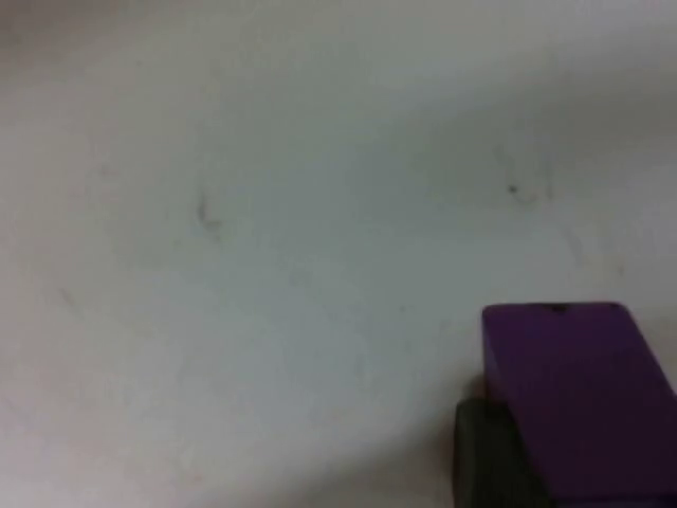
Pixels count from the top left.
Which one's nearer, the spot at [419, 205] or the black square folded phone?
no black square folded phone in this image
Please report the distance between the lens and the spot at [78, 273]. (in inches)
4.9
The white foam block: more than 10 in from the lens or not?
not visible
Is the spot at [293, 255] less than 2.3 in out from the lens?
no
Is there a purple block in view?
yes
